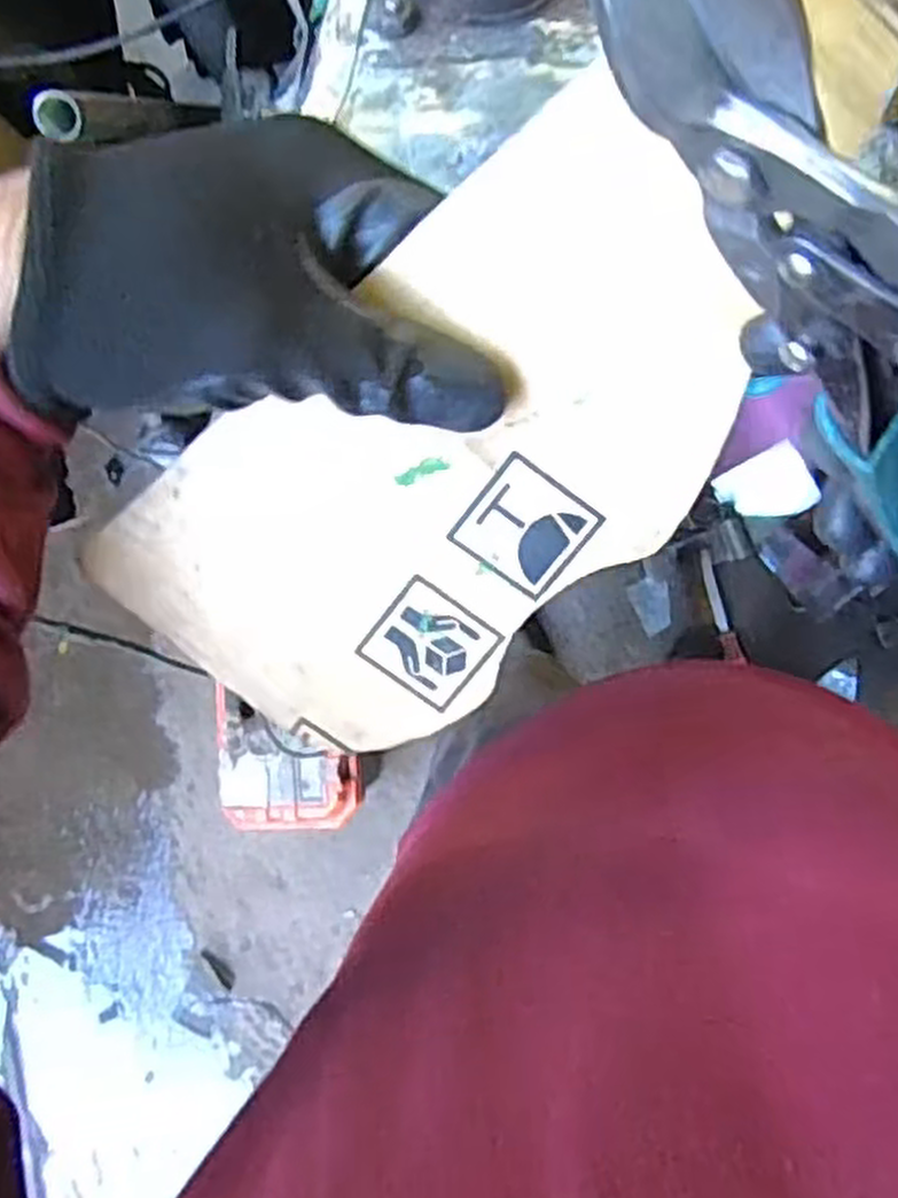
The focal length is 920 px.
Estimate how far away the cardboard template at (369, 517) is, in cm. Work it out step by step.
Edges: (195, 665), (698, 187)
Actual size ≈ 20.7 cm
Size in pixels = √((698 - 195)² + (665 - 187)²) = 694 px
Depth = focal length × actual size / size in pixels = 920 × 20.7 / 694 = 27.4 cm
